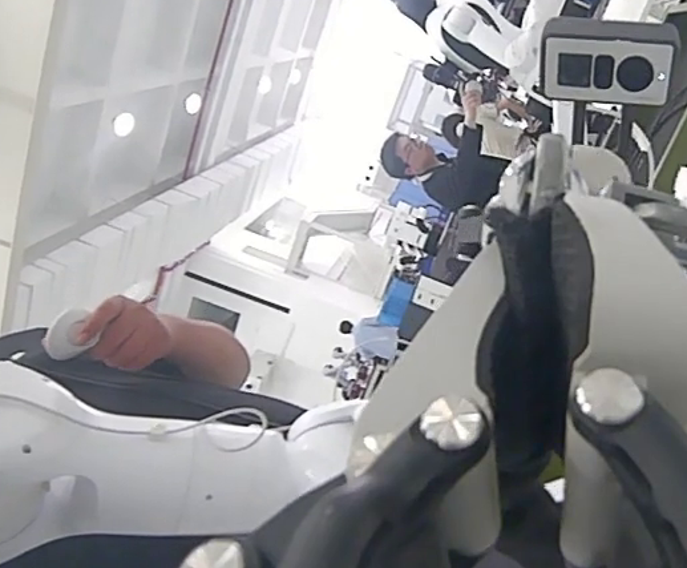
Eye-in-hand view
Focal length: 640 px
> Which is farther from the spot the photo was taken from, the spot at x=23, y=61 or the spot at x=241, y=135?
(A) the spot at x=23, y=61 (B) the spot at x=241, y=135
B
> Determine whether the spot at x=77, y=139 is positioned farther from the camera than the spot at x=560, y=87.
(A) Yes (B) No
A
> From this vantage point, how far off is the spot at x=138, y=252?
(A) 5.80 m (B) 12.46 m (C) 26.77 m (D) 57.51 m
A
